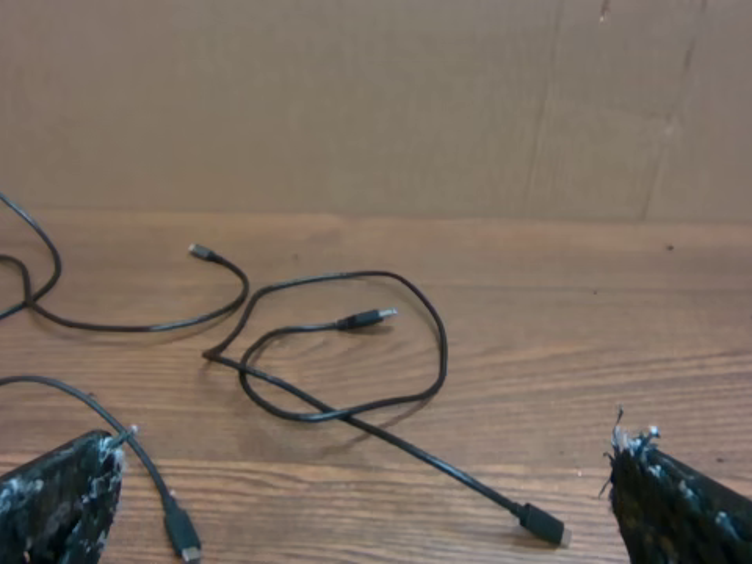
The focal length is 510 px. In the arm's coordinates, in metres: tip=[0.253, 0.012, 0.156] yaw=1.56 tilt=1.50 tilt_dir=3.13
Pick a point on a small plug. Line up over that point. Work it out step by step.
Small plug: at (375, 315)
Going straight down, the gripper lands: below the image
Offset right in the image: about 0.003 m
Offset up in the image: about 0.283 m
Image right, in the arm's axes = (cos(yaw), sin(yaw)) = (cos(1.56), sin(1.56)) = (0.011, 1.000)
Image up, in the arm's axes = (-sin(yaw), cos(yaw)) = (-1.000, 0.011)
Move = offset right * image right + offset up * image up = 0.003 * (0.011, 1.000) + 0.283 * (-1.000, 0.011) = (-0.283, 0.006) m
New position = tip + move = (0.253, 0.012) + (-0.283, 0.006) = (-0.030, 0.018) m
Distance to move = sqrt((-0.283)^2 + 0.006^2) = 0.283 m
Lined up already (within 0.02 m)? 0.283 >= 0.02, so no
